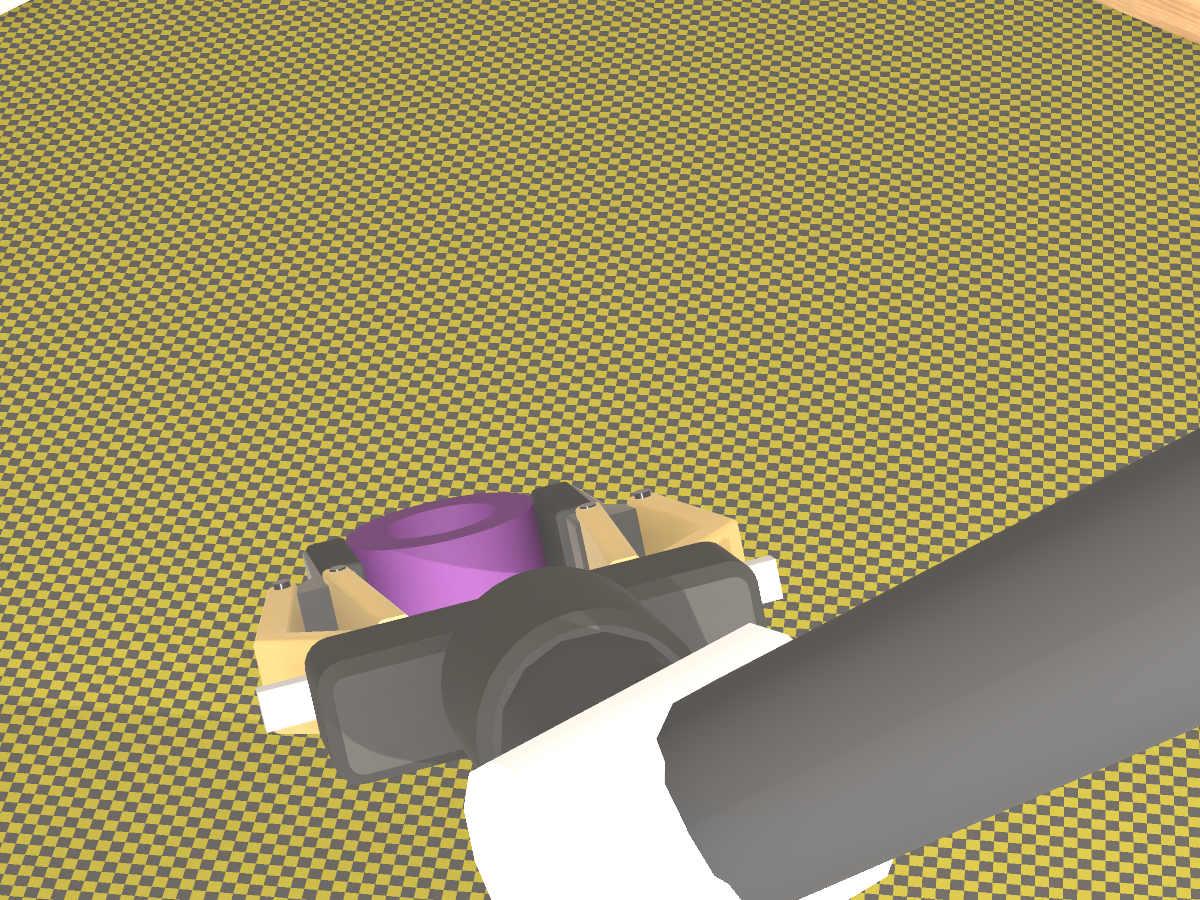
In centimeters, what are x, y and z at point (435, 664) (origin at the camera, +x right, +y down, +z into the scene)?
(-3.7, 4.9, 66.1)

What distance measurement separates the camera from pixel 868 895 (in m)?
2.297

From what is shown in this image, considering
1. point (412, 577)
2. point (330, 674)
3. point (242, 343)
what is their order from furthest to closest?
point (242, 343), point (412, 577), point (330, 674)

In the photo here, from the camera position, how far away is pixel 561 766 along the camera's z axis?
0.526m

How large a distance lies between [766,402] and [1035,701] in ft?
7.594

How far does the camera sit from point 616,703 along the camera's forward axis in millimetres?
543

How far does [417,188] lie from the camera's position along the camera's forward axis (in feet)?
10.070

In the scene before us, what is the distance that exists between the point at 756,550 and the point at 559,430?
0.823 ft

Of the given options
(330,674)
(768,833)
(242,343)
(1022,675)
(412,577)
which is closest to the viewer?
(1022,675)

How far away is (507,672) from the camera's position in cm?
61.3

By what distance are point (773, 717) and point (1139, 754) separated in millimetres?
1960

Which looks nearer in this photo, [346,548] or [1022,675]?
[1022,675]

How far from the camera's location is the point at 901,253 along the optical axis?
2960 millimetres

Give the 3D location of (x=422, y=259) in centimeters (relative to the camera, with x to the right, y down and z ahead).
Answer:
(-18.1, -19.5, 297.1)

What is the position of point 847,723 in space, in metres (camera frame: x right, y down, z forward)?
(0.042, 0.046, 0.493)

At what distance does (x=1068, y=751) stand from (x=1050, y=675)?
17mm

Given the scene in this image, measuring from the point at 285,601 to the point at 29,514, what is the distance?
199.1 centimetres

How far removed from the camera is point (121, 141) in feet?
10.339

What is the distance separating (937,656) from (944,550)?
2148 millimetres

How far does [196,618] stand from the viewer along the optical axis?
2.563 meters

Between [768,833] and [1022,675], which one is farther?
[768,833]

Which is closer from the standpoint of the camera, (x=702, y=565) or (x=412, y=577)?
(x=702, y=565)

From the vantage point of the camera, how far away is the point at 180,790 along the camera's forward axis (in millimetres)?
2402
